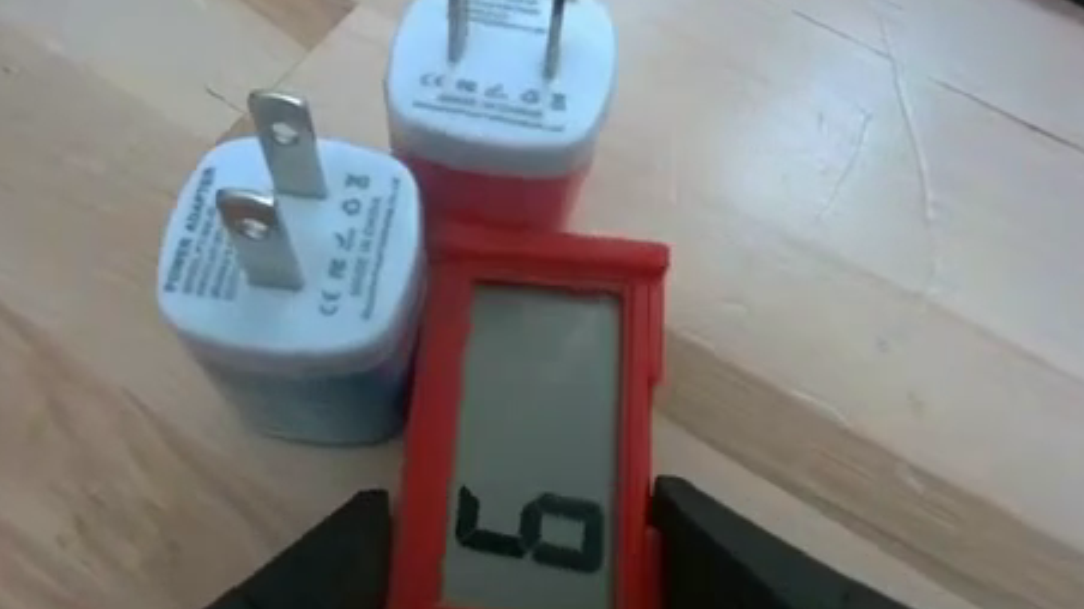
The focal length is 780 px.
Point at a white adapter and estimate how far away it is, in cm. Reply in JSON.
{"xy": [293, 250], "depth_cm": 8.6}
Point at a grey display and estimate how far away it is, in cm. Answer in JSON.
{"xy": [528, 559], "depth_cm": 9.7}
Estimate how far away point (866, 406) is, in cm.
12.0
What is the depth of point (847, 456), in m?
0.116
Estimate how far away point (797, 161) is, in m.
0.137
